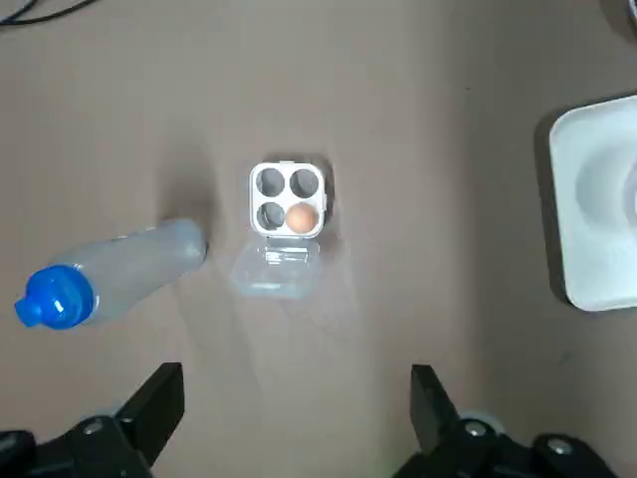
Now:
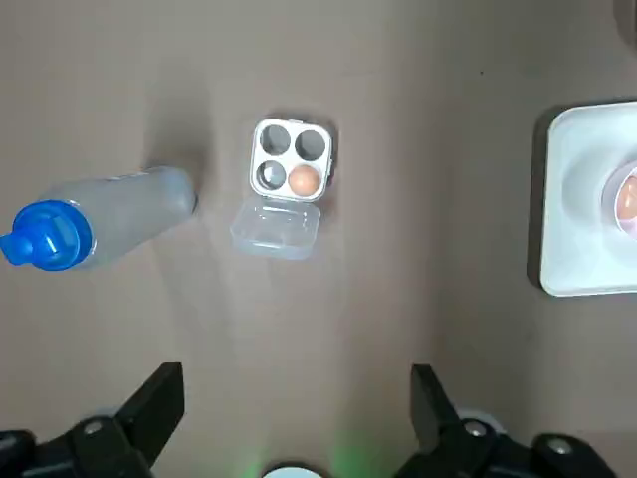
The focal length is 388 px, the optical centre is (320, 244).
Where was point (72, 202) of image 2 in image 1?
[75, 266]
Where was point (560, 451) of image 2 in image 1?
on the gripper
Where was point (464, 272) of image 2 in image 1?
[480, 292]
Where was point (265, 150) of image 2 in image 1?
[262, 193]
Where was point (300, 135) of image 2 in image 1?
[294, 175]
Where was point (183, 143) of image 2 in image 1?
[190, 194]
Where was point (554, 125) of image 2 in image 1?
[556, 129]
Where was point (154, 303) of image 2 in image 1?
[179, 346]
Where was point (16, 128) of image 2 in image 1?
[50, 199]
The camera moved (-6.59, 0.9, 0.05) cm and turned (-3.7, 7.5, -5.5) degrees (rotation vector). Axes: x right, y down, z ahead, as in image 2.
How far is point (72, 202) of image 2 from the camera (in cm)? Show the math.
Same point in image 1: (75, 266)
Lens distortion: small
Corrected for the turn = (75, 266) rotated by (3.7, -7.5, 5.5) degrees = (-3, 213)
Parallax in x = -3 - 72 = -75 px
Pixels from centre = -3 - 320 = -323 px
Depth = (focal length * move right - pixels from centre * move ahead) / parallax = (388 * (-6.59) - (-323) * 0.05) / (-75) = (-2556.92 - (-16.15)) / (-75) = -2540.77 / (-75) = 33.9 cm
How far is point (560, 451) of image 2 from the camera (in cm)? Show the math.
Same point in image 1: it moves with the camera, so can't triangulate
Estimated depth ≈ 8.7 cm
